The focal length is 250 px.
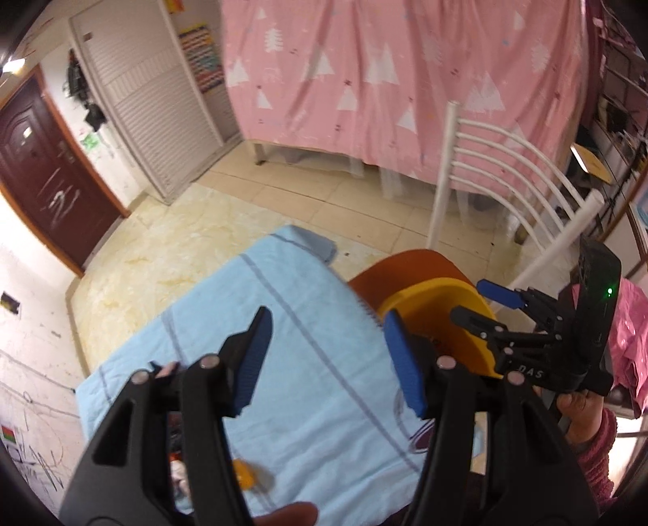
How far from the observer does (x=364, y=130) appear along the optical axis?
116.7cm

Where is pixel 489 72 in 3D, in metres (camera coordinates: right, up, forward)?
(0.720, 0.817, 0.706)

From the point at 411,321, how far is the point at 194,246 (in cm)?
146.0

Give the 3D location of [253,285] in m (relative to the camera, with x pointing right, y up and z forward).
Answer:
(-0.102, -0.041, 0.330)

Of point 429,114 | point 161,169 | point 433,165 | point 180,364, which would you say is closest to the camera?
point 180,364

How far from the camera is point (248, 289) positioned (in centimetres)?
32.8

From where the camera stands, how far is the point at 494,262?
3.533 feet

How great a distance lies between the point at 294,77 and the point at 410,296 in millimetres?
1329

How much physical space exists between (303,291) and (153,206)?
2310 millimetres

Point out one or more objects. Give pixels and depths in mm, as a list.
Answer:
- blue-clothed worktop (308, 364): 260 mm

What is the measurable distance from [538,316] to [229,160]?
2343mm

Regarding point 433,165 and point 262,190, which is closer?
point 433,165

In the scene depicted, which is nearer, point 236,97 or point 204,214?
point 236,97

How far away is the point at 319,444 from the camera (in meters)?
0.201

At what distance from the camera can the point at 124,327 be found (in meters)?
1.194

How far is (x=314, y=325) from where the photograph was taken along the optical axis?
286 millimetres

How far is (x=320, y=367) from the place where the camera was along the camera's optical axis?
256 millimetres

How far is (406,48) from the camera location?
0.766 m
